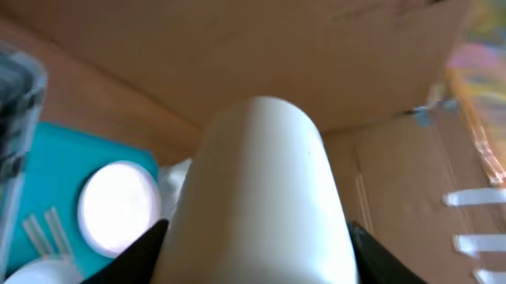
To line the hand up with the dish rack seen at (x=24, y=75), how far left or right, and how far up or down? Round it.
13 in to the left, 0 in up
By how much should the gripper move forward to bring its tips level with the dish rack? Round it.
11 in
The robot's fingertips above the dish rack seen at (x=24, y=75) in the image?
no
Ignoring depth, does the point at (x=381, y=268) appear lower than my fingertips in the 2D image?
yes
